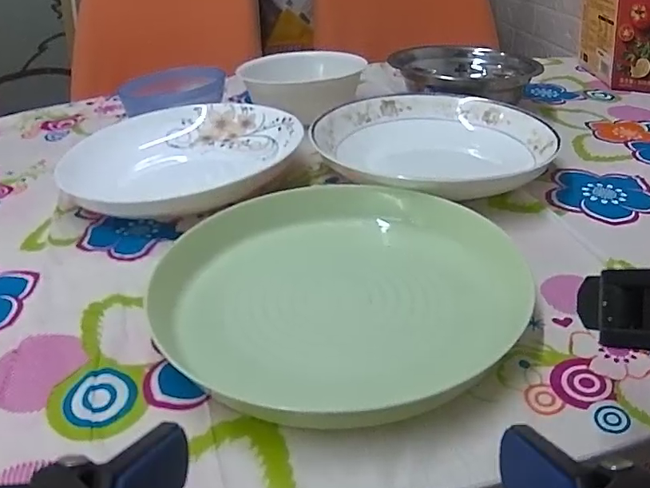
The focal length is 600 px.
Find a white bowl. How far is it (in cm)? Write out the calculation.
Position in the image: (287, 90)
Edge pixels: (247, 89), (356, 89)
Size in pixels = 356 − 247 = 109 px
Actual size ≈ 9.0 cm
Distance from the camera = focal length × actual size / size in pixels = 600 × 9.0 / 109 = 49.5 cm
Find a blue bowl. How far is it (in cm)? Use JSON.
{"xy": [136, 94], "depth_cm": 50.2}
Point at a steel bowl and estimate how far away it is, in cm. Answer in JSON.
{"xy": [474, 61], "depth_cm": 54.5}
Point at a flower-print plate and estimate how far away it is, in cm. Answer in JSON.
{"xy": [195, 159], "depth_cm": 43.7}
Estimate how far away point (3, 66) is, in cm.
136.6
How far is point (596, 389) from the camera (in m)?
0.232
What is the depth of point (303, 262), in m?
0.314
